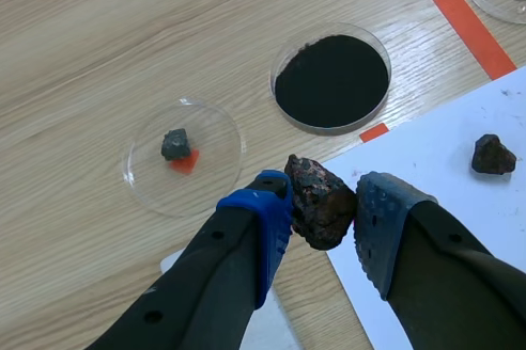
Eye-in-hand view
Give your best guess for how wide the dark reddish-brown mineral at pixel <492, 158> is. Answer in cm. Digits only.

2.5

